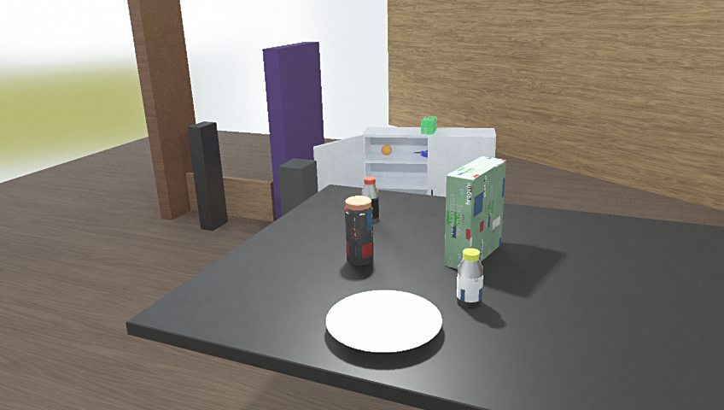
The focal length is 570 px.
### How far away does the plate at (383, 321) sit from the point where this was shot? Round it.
Close to 105 cm.

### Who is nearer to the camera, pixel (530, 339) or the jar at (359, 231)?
Pretty sure it's pixel (530, 339).

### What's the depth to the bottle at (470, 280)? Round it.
Maybe 107 cm.

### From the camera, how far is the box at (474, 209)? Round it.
120 cm.

